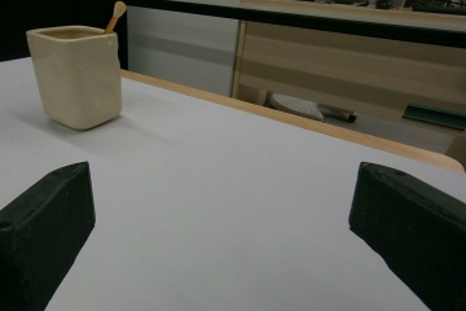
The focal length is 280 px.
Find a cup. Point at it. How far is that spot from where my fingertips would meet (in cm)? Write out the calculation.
Where the fingertips would meet: pixel (218, 171), depth ~ 11.2 cm
Cup: pixel (78, 73), depth ~ 30.4 cm
Ahead = object depth - fingertip depth = 30.4 - 11.2 = 19.2 cm
Right of the fingertips ~ -13.7 cm
Down from the fingertips ~ -9.5 cm
Straight-line distance = sqrt(ahead**2 + right**2 + down**2) = sqrt(19.2**2 + (-13.7)**2 + (-9.5)**2) = 25.4 cm
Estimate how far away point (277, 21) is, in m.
1.02
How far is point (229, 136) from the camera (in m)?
0.36
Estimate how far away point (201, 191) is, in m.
0.26
